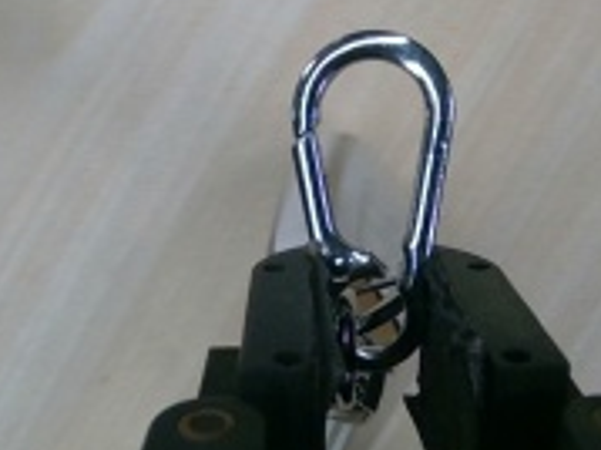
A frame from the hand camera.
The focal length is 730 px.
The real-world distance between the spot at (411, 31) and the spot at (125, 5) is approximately 3.0 inches.
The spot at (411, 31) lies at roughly 7.8 inches from the camera.
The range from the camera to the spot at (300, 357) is 2.9 inches.
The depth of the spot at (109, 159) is 7.9 inches.
